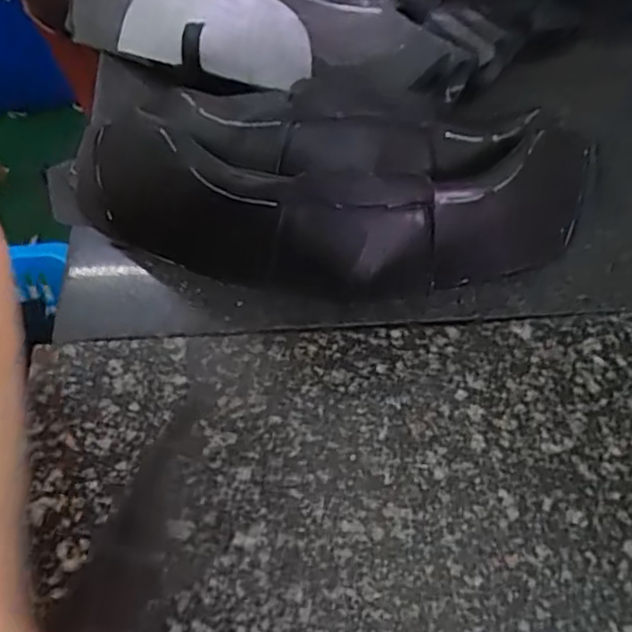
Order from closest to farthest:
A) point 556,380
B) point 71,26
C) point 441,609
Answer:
point 441,609, point 556,380, point 71,26

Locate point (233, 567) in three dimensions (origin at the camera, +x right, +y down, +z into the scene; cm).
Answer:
(-3.2, 9.8, 24.5)

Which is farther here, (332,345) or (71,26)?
(71,26)

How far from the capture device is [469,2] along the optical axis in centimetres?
44.3

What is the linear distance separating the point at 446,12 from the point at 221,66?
0.527 ft

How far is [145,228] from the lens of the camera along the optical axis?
338mm

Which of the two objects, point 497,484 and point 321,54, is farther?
point 321,54

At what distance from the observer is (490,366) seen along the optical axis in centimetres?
30.6

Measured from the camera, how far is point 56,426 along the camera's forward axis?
276 millimetres

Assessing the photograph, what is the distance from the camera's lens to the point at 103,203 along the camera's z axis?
1.150 feet

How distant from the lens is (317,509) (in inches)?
10.30

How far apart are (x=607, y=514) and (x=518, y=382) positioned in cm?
6.9

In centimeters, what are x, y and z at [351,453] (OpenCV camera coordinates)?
(1.6, 6.1, 27.7)

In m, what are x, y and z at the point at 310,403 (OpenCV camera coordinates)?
(-0.003, 0.041, 0.291)

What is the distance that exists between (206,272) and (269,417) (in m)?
0.096

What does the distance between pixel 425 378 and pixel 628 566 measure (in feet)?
0.370

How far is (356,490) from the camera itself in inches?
10.49

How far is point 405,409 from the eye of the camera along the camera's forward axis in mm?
292

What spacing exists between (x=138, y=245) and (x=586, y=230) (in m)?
0.250

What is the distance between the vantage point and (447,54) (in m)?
0.400

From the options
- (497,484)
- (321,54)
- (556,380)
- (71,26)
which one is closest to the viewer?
(497,484)

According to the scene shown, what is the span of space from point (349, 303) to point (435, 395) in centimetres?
6.6
